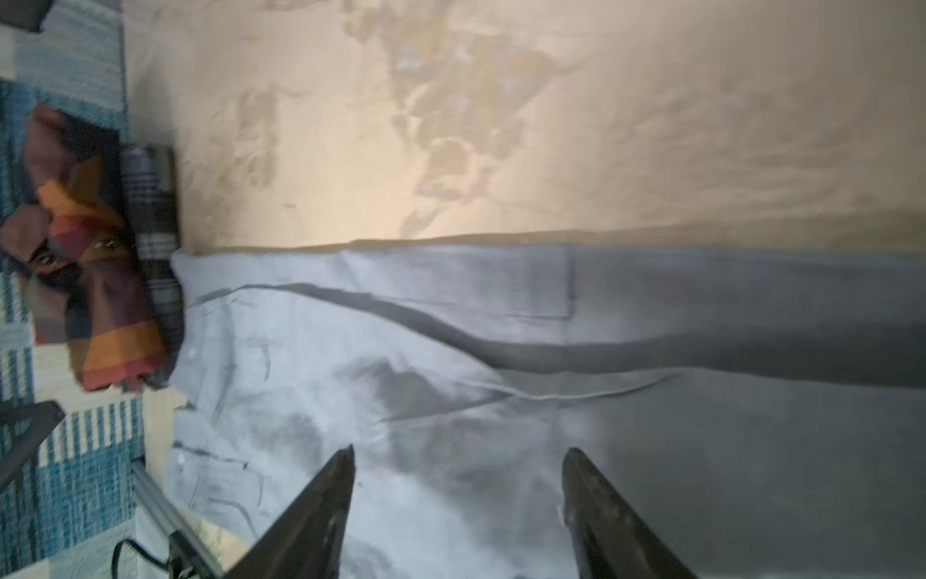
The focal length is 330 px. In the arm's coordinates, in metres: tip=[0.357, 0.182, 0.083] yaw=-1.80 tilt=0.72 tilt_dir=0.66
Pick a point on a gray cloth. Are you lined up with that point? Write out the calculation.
Gray cloth: pixel (342, 348)
Going straight down, the gripper lands at: (531, 402)
Error right in the picture: about -0.132 m
Error up in the picture: about 0.006 m
Picture right, in the arm's axes = (cos(yaw), sin(yaw)) = (cos(-1.80), sin(-1.80)) = (-0.227, -0.974)
Picture up, in the arm's axes = (-sin(yaw), cos(yaw)) = (0.974, -0.227)
Move = error right * picture right + error up * picture up = -0.132 * (-0.227, -0.974) + 0.006 * (0.974, -0.227) = (0.036, 0.127) m
Goal = tip + move = (0.357, 0.182) + (0.036, 0.127) = (0.393, 0.309) m
Length of the move = sqrt(0.036^2 + 0.127^2) = 0.132 m
Lined up (within 0.02 m)? 0.132 >= 0.02, so no
